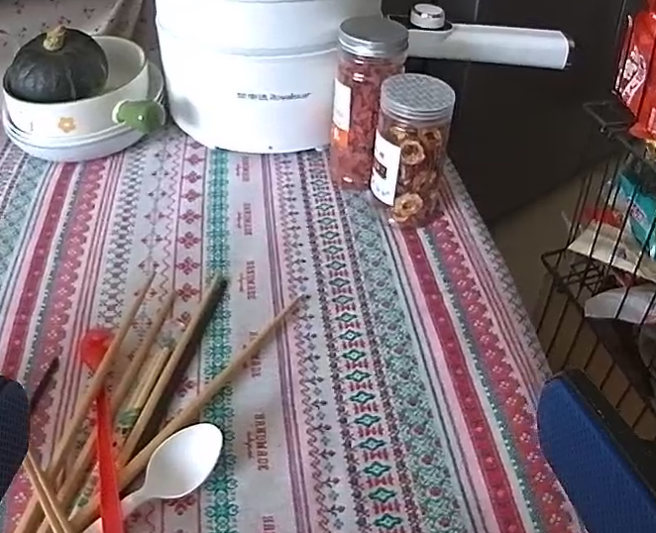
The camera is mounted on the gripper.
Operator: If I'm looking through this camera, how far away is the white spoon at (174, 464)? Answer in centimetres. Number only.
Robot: 33.1
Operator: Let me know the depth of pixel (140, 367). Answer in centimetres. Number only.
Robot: 39.2
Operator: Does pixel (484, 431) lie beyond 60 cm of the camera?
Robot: Nope.
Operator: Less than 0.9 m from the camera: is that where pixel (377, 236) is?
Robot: Yep.
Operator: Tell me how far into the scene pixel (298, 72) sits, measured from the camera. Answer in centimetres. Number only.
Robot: 49.9
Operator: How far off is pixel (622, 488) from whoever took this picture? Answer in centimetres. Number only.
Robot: 8.1
